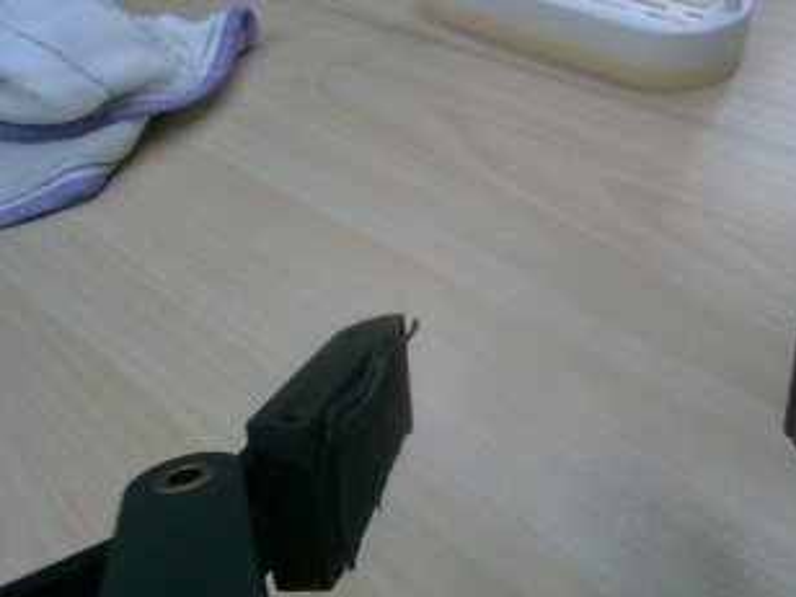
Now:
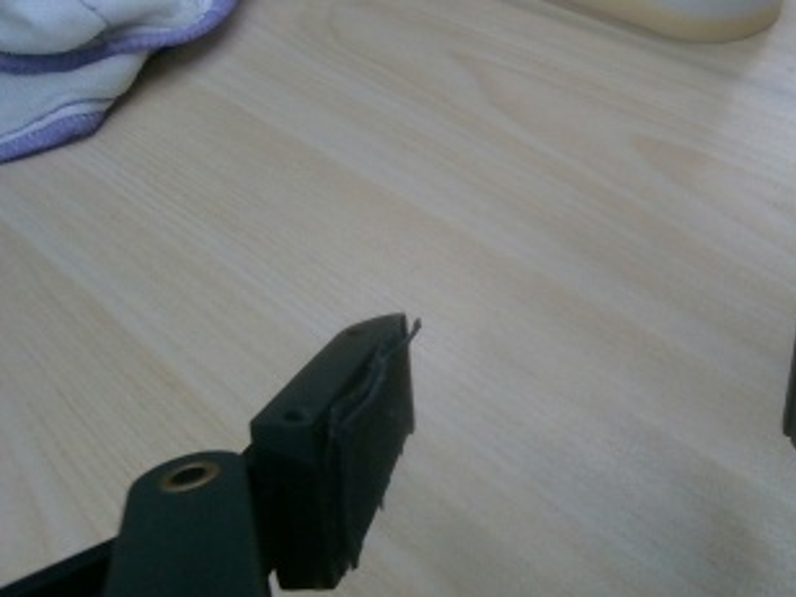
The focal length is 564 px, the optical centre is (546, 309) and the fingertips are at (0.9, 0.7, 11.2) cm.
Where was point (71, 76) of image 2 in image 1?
[76, 143]
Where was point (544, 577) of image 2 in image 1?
out of view
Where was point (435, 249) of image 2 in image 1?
[423, 295]
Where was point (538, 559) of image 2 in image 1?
[527, 587]
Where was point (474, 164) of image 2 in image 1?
[459, 213]
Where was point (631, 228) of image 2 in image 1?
[607, 269]
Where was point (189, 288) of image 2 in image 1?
[191, 340]
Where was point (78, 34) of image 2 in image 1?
[84, 105]
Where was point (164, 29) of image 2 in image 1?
[164, 96]
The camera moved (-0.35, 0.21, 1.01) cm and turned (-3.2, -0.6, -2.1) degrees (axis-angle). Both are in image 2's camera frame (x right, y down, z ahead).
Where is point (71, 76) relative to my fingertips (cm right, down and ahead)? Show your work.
Same point in image 1: (76, 143)
Lens distortion: small
With the camera's turn undone = (76, 143) rotated by (3.2, 0.6, 2.1) degrees = (84, 92)
Parallax in y = 92 - 76 = 16 px
Pixels from centre = 92 - 309 = -217 px
Depth = (focal length · move down - pixels from centre · move ahead) / parallax = (564 · 0.21 - (-217) · 1.01) / 16 = (118.44 - (-219.17)) / 16 = 337.61 / 16 = 21.1 cm
Right of the camera ≈ -17.9 cm
Down from the camera ≈ -8.8 cm
From the fingertips = (right, down, depth) - fingertips = (-17.9, -8.8, 21.1) - (0.9, 0.7, 11.2) = (-18.8, -9.5, 9.9) cm
Is that point where the fingertips would close? no
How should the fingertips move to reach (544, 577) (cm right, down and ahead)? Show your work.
Same point in image 1: out of view, so can't triangulate
Depth ≈ 12.0 cm
Right of the camera = (x - centre x) · depth / focal length = (544 - 546) · 12.0 / 564 = 0.0 cm
Down from the camera = (y - centre y) · depth / focal length = (577 - 309) · 12.0 / 564 = 5.7 cm
From the fingertips = (right, down, depth) - fingertips = (0.0, 5.7, 12.0) - (0.9, 0.7, 11.2) = (-0.9, 5.0, 0.8) cm
Is that point where the fingertips would close? no
